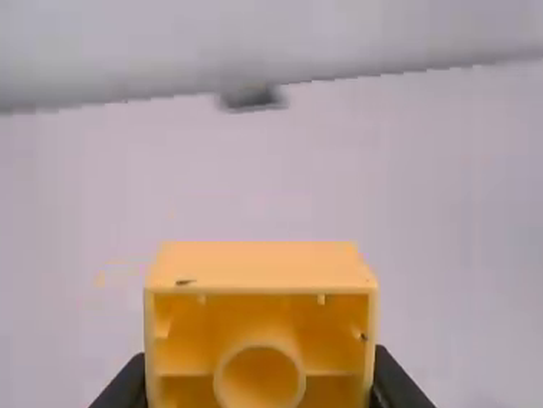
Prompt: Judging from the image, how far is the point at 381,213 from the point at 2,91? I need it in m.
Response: 0.33

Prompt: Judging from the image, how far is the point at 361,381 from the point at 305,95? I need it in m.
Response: 0.49

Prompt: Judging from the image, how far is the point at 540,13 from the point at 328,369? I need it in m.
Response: 0.74

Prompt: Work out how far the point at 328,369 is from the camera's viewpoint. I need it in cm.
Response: 8

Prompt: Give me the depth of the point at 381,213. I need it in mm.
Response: 479

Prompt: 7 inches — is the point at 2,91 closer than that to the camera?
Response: no

